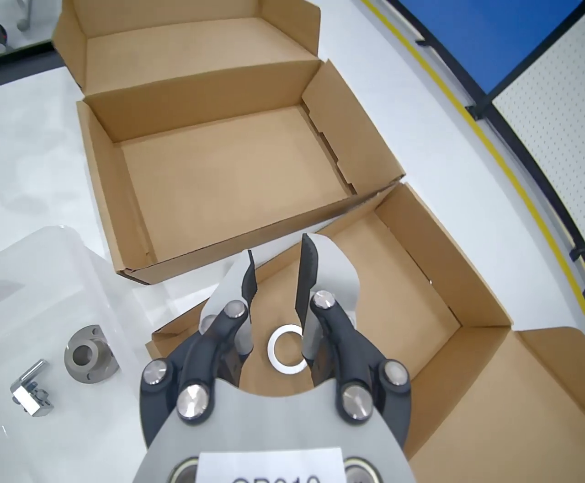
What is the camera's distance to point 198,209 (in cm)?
27.3

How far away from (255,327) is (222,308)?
0.17m

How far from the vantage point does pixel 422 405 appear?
0.21 m

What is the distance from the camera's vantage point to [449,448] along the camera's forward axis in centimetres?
17.5

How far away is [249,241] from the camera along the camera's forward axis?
9.64 inches

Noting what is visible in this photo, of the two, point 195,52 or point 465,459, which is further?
point 195,52

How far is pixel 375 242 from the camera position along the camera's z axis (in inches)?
11.90

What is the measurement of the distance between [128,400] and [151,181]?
0.24m

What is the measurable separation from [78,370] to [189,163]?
9.80 inches

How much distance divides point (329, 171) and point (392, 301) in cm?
19.7

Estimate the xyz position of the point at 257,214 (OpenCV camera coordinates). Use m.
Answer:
(-0.038, -0.031, 0.283)

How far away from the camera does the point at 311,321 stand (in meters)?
0.09

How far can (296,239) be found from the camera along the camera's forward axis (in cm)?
28.5

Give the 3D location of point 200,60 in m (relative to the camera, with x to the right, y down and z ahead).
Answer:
(-0.110, -0.230, 0.270)

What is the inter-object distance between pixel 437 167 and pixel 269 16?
0.41 meters

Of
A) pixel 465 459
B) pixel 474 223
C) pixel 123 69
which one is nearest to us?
pixel 465 459

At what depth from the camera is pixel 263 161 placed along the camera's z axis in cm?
31.0

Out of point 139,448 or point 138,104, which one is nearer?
point 139,448

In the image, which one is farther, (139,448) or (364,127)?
(364,127)

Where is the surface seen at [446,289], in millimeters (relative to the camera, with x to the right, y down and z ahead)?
(208, 65, 282)

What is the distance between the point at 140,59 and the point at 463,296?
50.4cm

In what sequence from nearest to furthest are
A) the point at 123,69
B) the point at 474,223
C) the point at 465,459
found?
the point at 465,459, the point at 123,69, the point at 474,223

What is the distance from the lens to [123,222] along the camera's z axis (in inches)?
8.53
